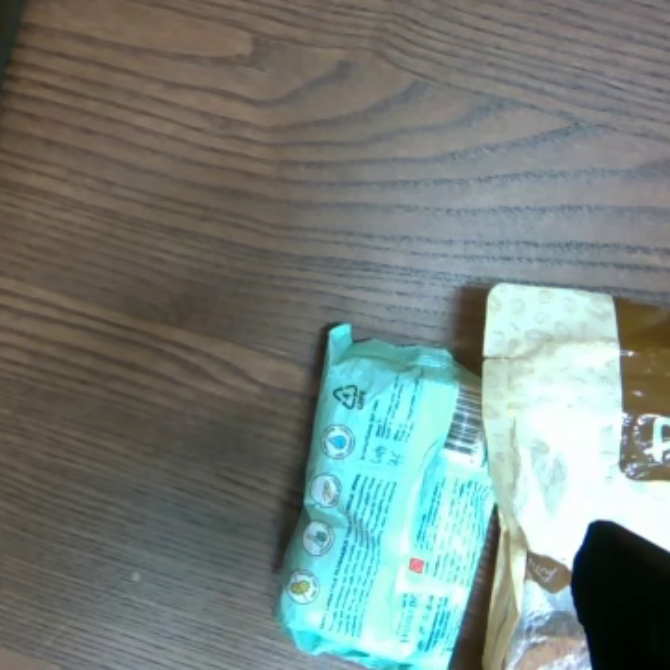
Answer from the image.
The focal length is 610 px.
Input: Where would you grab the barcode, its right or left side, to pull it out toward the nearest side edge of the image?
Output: Right.
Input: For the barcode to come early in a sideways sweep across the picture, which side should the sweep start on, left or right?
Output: Right.
